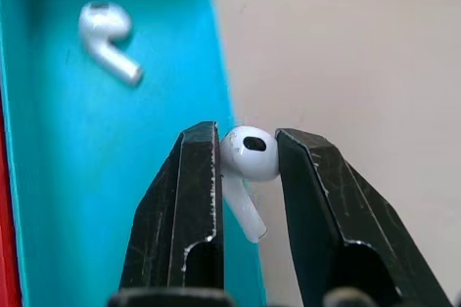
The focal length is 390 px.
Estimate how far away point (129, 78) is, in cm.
14.3
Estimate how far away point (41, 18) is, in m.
0.14
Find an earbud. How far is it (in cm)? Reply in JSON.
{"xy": [104, 21], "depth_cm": 14.1}
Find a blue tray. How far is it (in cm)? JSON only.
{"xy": [91, 138], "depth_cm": 14.1}
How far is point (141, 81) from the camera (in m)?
0.15
